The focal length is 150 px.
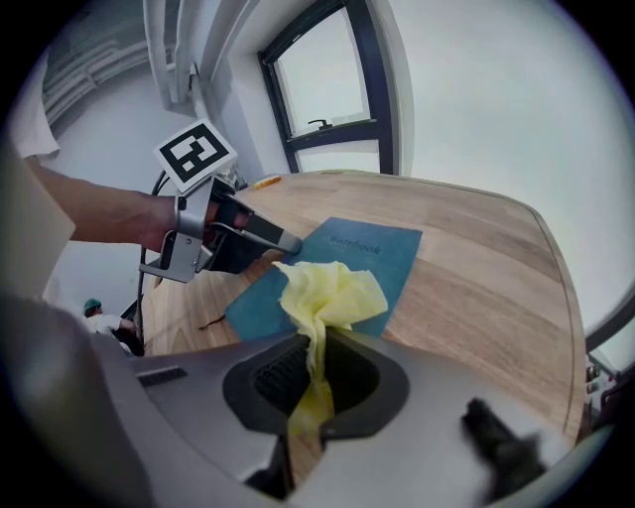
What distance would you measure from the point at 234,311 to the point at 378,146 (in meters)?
0.861

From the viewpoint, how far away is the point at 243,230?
0.465 ft

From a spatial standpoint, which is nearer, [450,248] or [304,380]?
[304,380]

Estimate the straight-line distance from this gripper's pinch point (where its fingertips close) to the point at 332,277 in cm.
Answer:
3.9

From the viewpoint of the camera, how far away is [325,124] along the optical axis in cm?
83.6

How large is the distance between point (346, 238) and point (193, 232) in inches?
6.82

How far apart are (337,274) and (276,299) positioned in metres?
0.081

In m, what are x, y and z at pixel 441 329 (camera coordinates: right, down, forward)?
(0.101, 0.064, 0.097)

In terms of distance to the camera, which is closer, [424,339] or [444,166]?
[424,339]

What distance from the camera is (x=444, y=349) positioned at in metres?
0.085

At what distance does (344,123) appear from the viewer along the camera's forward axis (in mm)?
732

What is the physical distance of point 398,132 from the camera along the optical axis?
0.565m

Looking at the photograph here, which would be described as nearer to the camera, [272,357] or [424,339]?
[272,357]

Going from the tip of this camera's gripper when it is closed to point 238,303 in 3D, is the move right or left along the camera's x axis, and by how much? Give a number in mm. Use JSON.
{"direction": "left", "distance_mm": 91}

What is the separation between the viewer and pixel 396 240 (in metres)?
0.168

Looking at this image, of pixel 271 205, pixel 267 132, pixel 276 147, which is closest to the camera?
pixel 271 205

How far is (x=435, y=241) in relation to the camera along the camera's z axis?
173mm

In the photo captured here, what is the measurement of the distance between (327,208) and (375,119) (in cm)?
66.8

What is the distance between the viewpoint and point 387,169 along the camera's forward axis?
2.206 feet

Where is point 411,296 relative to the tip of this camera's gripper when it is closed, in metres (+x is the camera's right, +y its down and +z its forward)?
(0.094, -0.012, 0.022)

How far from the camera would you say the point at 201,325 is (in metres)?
0.150

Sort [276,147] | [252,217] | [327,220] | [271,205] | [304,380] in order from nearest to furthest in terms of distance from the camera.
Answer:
[304,380] → [252,217] → [327,220] → [271,205] → [276,147]

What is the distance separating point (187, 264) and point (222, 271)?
0.222ft

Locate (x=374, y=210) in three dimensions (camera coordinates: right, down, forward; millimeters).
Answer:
(101, -79, 263)

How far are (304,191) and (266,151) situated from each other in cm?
100.5

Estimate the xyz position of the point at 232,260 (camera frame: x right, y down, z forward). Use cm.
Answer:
(-11.7, 0.9, 18.5)

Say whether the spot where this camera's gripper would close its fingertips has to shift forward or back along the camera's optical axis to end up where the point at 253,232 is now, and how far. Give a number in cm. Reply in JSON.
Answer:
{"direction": "forward", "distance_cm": 4.1}
